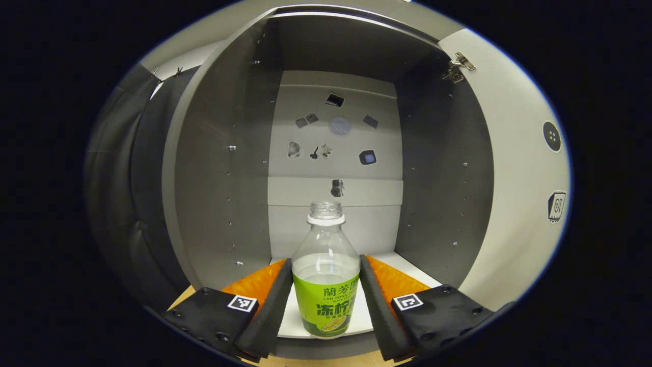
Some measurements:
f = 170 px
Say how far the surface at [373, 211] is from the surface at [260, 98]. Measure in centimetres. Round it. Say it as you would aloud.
forty centimetres
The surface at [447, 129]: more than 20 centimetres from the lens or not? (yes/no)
yes
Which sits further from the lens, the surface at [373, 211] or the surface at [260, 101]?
the surface at [373, 211]
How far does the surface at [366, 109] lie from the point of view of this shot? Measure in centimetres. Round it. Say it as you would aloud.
forty-two centimetres
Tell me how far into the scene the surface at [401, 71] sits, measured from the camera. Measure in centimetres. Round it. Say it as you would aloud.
thirty-three centimetres
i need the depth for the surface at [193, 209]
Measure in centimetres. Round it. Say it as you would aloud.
ten centimetres
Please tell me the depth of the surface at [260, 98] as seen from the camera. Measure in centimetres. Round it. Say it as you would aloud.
twenty-five centimetres
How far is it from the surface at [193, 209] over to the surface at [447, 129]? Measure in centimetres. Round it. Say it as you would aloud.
forty-two centimetres
